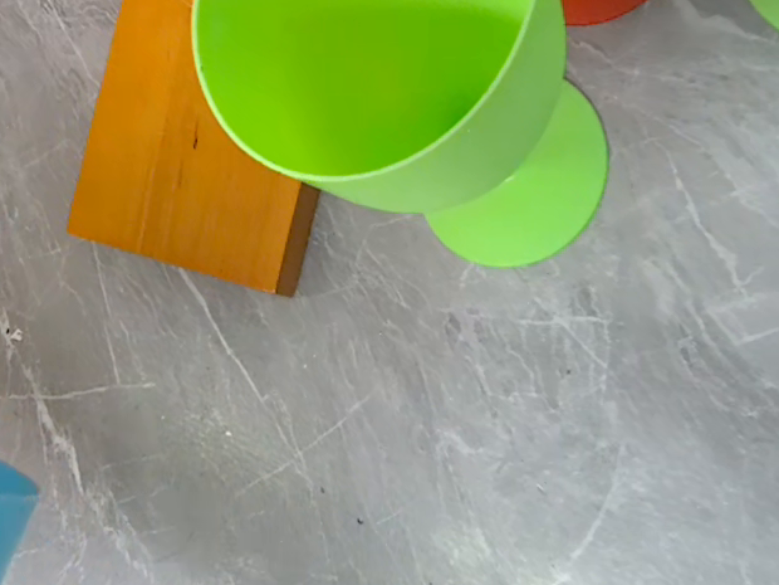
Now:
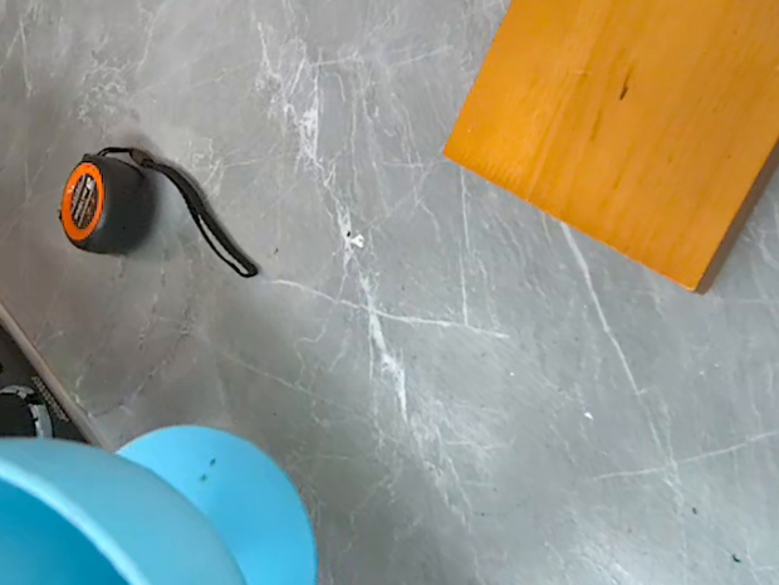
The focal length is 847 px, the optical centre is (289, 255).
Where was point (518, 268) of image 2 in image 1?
[151, 319]
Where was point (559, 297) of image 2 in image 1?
[188, 335]
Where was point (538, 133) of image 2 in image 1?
[137, 193]
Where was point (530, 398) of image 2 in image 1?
[181, 434]
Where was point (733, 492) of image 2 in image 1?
[347, 463]
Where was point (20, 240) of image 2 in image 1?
out of view
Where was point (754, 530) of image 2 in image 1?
[368, 490]
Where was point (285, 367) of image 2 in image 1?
out of view
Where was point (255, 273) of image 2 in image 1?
out of view
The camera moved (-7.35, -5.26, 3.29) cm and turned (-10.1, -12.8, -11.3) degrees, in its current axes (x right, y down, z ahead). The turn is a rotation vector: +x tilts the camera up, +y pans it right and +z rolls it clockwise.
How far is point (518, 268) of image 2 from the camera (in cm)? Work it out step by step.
Same point in image 1: (151, 319)
Lens distortion: small
With the camera's turn undone = (151, 319) rotated by (10.1, 12.8, 11.3) degrees = (346, 160)
Parallax in x = 346 - 518 = -172 px
Pixels from centre = 346 - 289 = 57 px
Depth = (focal length · move right - pixels from centre · move ahead) / parallax = (847 · (-7.35) - 57 · 3.29) / (-172) = (-6225.45 - 187.53) / (-172) = -6412.98 / (-172) = 37.3 cm
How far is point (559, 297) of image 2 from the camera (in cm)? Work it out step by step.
Same point in image 1: (188, 335)
Lens distortion: small
With the camera's turn undone = (188, 335) rotated by (10.1, 12.8, 11.3) degrees = (378, 183)
Parallax in x = 378 - 559 = -181 px
Pixels from centre = 378 - 289 = 89 px
Depth = (focal length · move right - pixels from centre · move ahead) / parallax = (847 · (-7.35) - 89 · 3.29) / (-181) = (-6225.45 - 292.81) / (-181) = -6518.26 / (-181) = 36.0 cm
